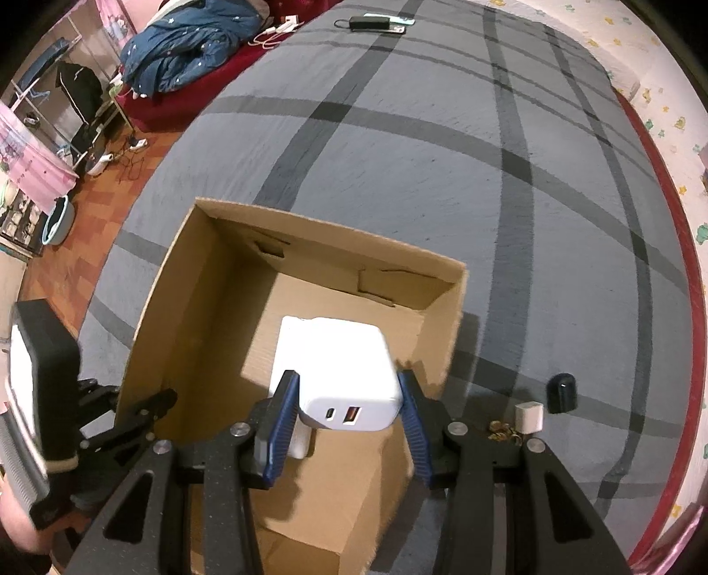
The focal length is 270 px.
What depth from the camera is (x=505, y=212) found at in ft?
0.97

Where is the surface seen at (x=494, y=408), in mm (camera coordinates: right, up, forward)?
(153, -107, 245)

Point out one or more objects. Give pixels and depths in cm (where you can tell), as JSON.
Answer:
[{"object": "box", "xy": [185, 284], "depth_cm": 19.8}, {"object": "small white cube adapter", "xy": [529, 418], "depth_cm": 22.4}, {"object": "white USB charger block", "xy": [350, 375], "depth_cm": 10.9}, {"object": "blue jacket", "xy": [190, 48]}, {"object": "remote", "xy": [291, 335], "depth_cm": 25.4}, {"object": "dark rounded cap", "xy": [563, 392], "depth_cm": 21.9}]

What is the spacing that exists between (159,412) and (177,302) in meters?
0.10

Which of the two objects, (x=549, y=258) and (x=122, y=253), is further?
(x=122, y=253)

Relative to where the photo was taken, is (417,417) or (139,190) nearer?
(417,417)

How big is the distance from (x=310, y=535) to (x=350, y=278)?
27.8 centimetres

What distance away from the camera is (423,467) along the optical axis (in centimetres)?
7.2

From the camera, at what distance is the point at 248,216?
190mm

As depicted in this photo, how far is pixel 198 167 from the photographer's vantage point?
0.33m

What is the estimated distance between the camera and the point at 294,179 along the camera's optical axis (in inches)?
12.40

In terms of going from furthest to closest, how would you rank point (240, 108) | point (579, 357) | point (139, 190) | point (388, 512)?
1. point (139, 190)
2. point (240, 108)
3. point (579, 357)
4. point (388, 512)

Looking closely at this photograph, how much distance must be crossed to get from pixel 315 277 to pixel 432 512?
28.1 cm

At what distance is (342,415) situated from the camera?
0.11 meters

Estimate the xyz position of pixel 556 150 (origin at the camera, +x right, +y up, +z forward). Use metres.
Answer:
(0.379, 0.287, 0.328)

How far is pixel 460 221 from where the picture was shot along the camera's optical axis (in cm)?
29.4

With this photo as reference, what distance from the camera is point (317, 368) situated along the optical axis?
0.11 m
